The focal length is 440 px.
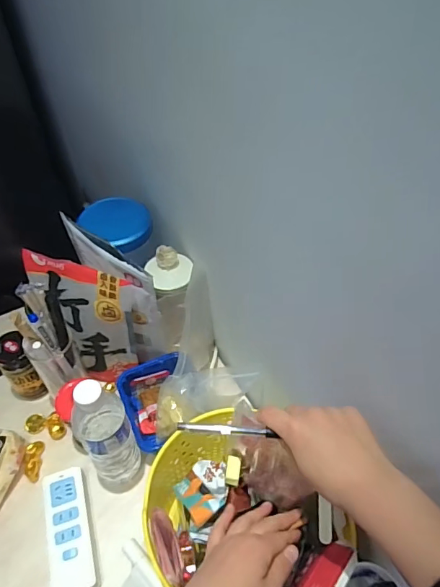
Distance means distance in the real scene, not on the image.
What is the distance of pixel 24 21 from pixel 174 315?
4.260 ft

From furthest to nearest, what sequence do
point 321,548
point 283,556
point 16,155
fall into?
point 16,155 > point 321,548 > point 283,556

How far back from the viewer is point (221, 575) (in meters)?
0.38

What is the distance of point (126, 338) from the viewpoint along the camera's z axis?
70.0cm

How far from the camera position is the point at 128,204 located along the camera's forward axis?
2.645 feet

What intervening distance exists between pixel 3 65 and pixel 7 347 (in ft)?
4.17

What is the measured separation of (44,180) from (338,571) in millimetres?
1767

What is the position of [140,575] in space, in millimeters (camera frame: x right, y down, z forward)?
(-98, 346, 541)

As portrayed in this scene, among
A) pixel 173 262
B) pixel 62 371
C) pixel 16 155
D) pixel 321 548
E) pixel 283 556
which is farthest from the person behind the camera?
pixel 16 155

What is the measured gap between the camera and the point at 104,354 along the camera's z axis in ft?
2.41

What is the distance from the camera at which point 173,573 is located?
480mm

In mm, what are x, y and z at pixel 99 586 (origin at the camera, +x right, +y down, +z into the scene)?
(-159, 388, 585)

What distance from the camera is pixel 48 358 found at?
2.089 feet

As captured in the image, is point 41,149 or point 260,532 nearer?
point 260,532

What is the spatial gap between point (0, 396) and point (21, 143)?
1266 millimetres

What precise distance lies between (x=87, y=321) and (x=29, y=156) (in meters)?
1.31

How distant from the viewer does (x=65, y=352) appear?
0.66 metres

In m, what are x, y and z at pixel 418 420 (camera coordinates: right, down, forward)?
(0.377, 0.240, 0.838)

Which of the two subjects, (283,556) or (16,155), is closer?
(283,556)

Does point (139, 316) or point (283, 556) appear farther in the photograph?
point (139, 316)

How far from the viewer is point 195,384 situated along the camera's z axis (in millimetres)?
647

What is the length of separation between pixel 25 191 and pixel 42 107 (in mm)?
333

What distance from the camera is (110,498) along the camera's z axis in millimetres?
672
